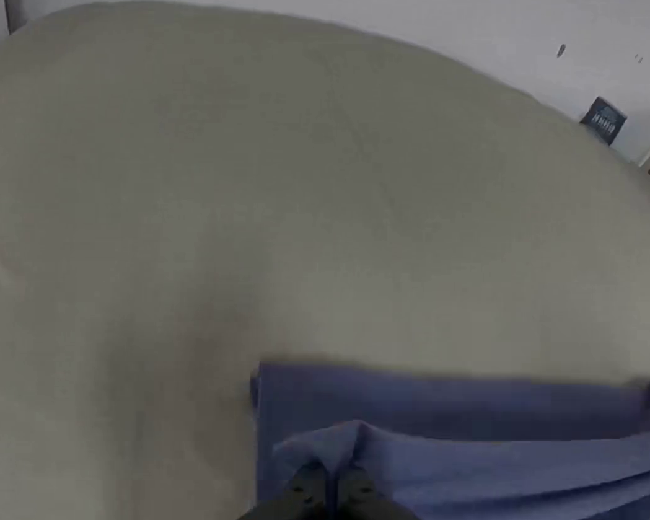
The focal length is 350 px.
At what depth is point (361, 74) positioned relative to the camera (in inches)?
21.03

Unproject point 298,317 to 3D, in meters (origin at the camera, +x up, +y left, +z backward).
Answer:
(-0.037, 0.017, -0.223)

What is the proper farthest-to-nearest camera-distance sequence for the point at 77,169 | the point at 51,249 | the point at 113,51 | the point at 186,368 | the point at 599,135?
the point at 599,135 → the point at 113,51 → the point at 77,169 → the point at 51,249 → the point at 186,368

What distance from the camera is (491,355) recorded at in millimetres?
243

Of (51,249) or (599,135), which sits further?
(599,135)

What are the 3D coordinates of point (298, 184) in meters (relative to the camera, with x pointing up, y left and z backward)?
(0.066, 0.023, -0.305)

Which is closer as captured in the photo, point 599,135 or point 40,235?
point 40,235

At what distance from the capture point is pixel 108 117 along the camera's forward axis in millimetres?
322

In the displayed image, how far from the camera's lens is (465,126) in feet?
1.657

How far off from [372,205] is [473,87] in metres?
0.585

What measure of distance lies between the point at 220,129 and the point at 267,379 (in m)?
0.260

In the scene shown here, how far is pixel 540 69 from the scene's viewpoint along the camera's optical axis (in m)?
0.864

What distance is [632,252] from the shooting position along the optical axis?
1.494ft

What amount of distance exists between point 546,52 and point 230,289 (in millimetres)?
1145

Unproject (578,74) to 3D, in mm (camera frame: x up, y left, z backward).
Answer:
(633, -782, -845)

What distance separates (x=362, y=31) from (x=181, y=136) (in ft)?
2.308

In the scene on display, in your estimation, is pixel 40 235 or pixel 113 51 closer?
pixel 40 235

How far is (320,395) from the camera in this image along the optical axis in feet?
0.618

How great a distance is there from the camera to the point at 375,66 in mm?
588

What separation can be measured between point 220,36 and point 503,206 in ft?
1.783

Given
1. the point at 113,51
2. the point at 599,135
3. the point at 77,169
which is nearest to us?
the point at 77,169

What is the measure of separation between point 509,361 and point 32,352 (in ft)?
1.109

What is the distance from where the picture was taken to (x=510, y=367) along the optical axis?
9.47 inches
